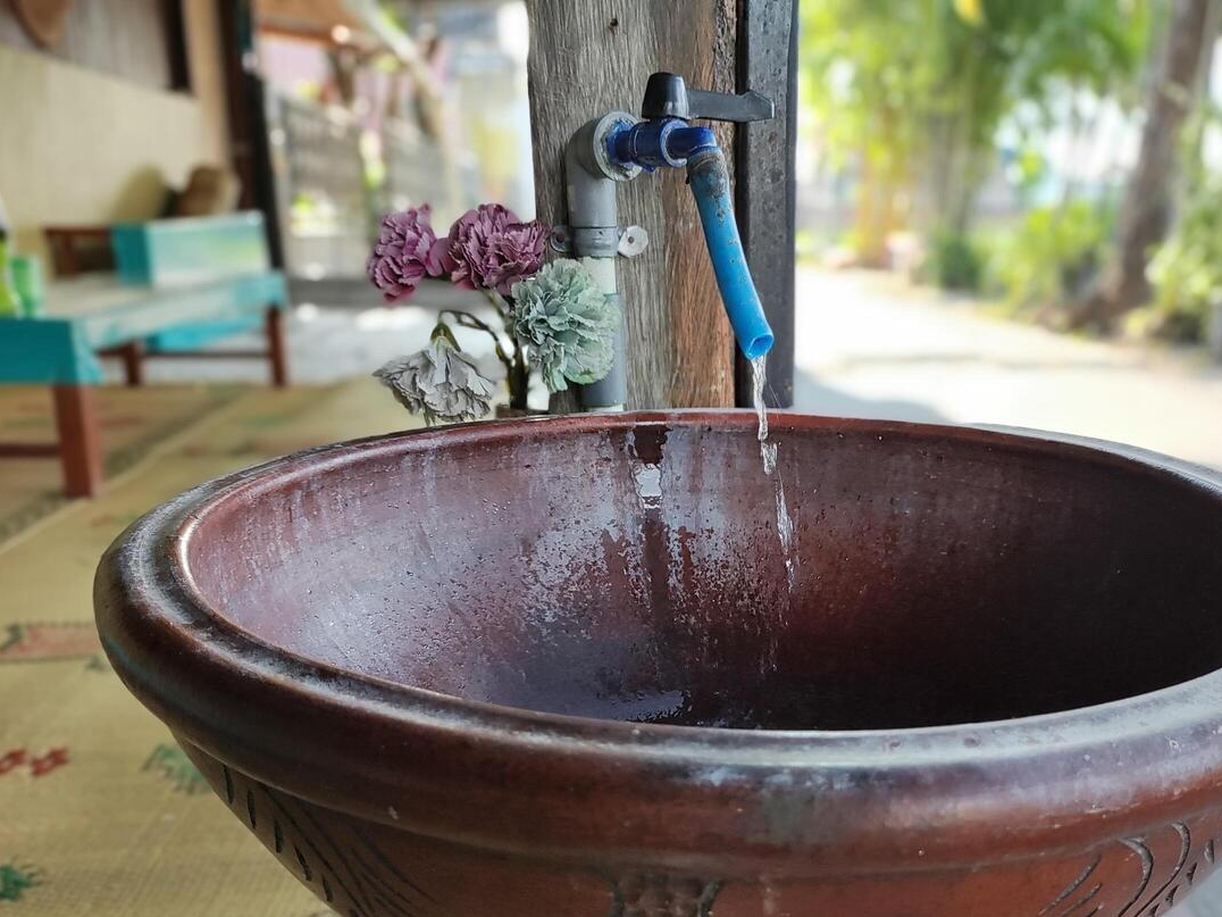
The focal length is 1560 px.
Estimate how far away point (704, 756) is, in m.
0.47
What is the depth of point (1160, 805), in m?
0.48
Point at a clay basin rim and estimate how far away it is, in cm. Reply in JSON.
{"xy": [745, 767], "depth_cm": 46.6}
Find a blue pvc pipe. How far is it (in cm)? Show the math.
Position in the image: (727, 251)
Edge pixels: (692, 130), (756, 358)
Size in the image = √((756 - 692)² + (358 - 130)²) = 237 px
Real size ≈ 10.9 cm
Distance from the camera = focal length × real size / size in the image = 1560 × 10.9 / 237 = 71.7 cm
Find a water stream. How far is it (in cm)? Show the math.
Position in the image: (770, 469)
Edge pixels: (752, 359), (794, 588)
Size in the image = √((794 - 752)² + (588 - 359)²) = 233 px
Real size ≈ 12.6 cm
Distance from the camera = focal length × real size / size in the image = 1560 × 12.6 / 233 = 84.4 cm
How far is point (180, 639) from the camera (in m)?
0.53
